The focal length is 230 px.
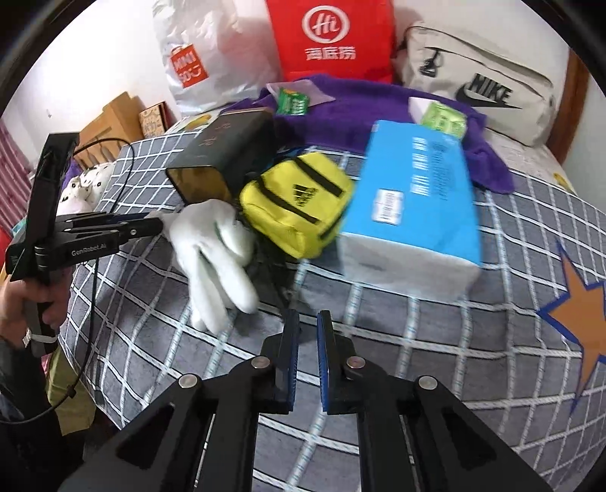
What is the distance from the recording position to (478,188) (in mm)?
203

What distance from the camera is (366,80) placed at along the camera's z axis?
1.075 feet

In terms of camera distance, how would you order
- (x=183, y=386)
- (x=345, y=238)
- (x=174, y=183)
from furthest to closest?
(x=174, y=183), (x=345, y=238), (x=183, y=386)

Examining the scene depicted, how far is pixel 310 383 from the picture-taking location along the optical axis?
136mm

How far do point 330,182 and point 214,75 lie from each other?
385 millimetres

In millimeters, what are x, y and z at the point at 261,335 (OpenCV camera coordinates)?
(-33, 55, 156)

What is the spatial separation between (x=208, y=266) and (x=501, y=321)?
0.736 ft

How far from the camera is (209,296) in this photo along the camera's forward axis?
14.9cm

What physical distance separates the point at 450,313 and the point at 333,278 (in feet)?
0.301

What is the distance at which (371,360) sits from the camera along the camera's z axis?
0.138 m

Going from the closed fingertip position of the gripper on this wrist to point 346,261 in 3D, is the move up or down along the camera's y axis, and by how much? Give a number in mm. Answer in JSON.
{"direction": "up", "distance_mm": 34}

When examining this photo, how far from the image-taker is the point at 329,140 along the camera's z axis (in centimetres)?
25.5

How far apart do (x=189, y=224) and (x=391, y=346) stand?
175 millimetres

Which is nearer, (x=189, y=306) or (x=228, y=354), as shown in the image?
(x=228, y=354)

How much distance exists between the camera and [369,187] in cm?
14.4

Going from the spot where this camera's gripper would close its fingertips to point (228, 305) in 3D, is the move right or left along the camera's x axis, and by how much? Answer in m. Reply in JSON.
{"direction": "left", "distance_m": 0.058}

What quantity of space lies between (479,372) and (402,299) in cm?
8.3

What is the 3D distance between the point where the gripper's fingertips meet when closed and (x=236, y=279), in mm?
58

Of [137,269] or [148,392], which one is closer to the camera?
[148,392]

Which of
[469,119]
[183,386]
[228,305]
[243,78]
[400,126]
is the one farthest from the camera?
[243,78]

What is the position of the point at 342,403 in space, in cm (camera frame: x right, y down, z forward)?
(1.1, 4.6, 6.3)

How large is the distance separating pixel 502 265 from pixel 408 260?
0.115 meters

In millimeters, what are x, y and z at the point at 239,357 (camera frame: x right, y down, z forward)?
(-48, 71, 149)

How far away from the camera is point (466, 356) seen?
12.4cm

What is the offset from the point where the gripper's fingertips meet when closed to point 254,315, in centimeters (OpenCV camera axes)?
(-4.0, 0.5, 3.4)

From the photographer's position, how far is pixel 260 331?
0.157 metres

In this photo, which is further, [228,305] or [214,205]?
[214,205]
